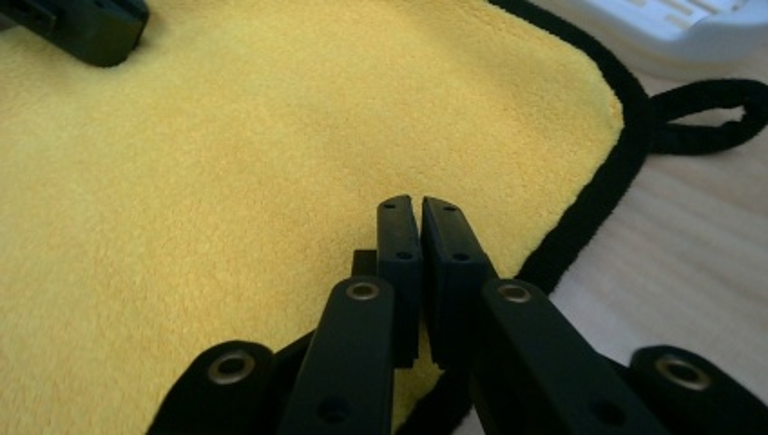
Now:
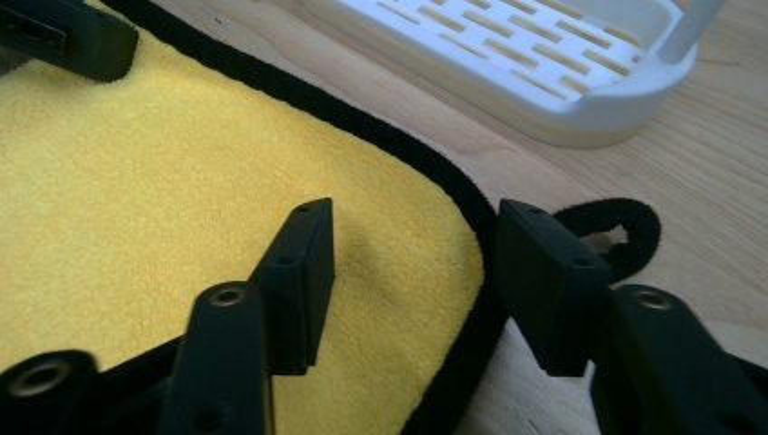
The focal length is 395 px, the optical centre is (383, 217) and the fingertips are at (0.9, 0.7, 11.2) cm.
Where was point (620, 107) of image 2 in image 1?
[729, 37]
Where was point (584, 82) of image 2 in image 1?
[688, 21]
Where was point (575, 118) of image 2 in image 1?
[682, 47]
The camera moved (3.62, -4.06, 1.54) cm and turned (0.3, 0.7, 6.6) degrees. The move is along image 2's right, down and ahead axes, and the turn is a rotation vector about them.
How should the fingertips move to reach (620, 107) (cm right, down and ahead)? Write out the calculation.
Match in image 1: (729, 37)
Lens distortion: small
Corrected for the turn = (729, 37) rotated by (-0.3, -0.7, -6.6) degrees = (697, 4)
Parallax in y = 4 - 107 = -103 px
Pixels from centre = 4 - 217 = -213 px
Depth = (focal length · move down - pixels from centre · move ahead) / parallax = (395 · (-4.06) - (-213) · 1.54) / (-103) = (-1603.7 - (-328.02)) / (-103) = -1275.68 / (-103) = 12.4 cm
Right of the camera = (x - centre x) · depth / focal length = (620 - 383) · 12.4 / 395 = 7.4 cm
Down from the camera = (y - centre y) · depth / focal length = (107 - 217) · 12.4 / 395 = -3.5 cm
From the fingertips = (right, down, depth) - fingertips = (7.4, -3.5, 12.4) - (0.9, 0.7, 11.2) = (6.5, -4.2, 1.2) cm
Would the fingertips close on that exact spot? no
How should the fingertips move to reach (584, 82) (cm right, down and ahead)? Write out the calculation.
Match in image 1: (688, 21)
Lens distortion: small
Corrected for the turn = (688, 21) rotated by (-0.3, -0.7, -6.6) degrees = (656, -8)
Parallax in y = -8 - 82 = -90 px
Pixels from centre = -8 - 217 = -225 px
Depth = (focal length · move down - pixels from centre · move ahead) / parallax = (395 · (-4.06) - (-225) · 1.54) / (-90) = (-1603.7 - (-346.5)) / (-90) = -1257.2 / (-90) = 14.0 cm
Right of the camera = (x - centre x) · depth / focal length = (584 - 383) · 14.0 / 395 = 7.1 cm
Down from the camera = (y - centre y) · depth / focal length = (82 - 217) · 14.0 / 395 = -4.8 cm
From the fingertips = (right, down, depth) - fingertips = (7.1, -4.8, 14.0) - (0.9, 0.7, 11.2) = (6.2, -5.5, 2.8) cm
Would the fingertips close on that exact spot? no
